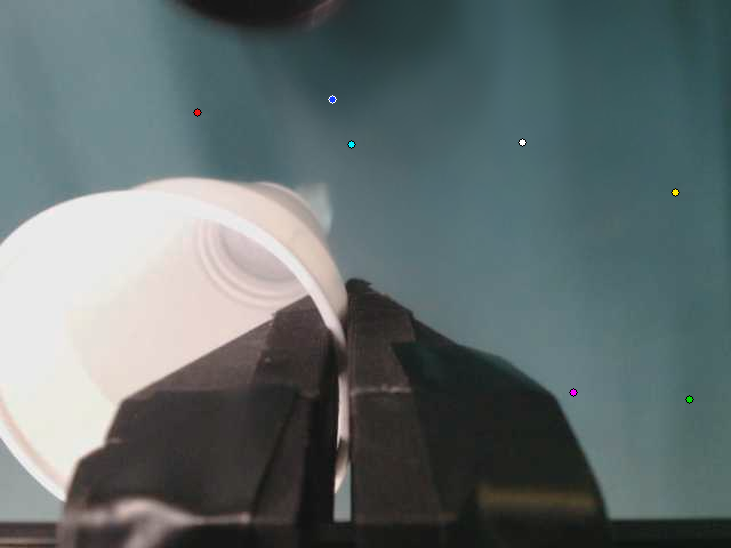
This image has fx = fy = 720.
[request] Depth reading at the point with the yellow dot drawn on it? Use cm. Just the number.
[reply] 27.0
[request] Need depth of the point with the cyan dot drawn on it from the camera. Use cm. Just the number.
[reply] 27.0
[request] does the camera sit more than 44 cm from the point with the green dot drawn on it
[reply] no
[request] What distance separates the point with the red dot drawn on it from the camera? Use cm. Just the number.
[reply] 26.9
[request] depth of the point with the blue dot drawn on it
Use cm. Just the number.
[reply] 26.4
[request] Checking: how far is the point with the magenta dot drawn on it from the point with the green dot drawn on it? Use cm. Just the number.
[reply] 4.9
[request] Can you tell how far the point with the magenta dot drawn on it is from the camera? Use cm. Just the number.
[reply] 29.9
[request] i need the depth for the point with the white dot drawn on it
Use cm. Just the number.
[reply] 26.6
